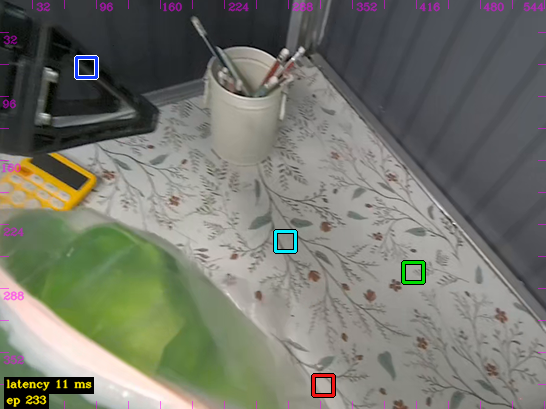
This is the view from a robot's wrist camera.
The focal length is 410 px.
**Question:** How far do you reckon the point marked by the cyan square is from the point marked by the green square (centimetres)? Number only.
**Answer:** 17.5

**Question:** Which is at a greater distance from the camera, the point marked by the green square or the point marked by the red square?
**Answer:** point marked by the green square

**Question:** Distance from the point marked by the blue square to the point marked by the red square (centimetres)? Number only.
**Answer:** 35.4

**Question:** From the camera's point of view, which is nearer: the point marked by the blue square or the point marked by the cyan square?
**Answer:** point marked by the blue square

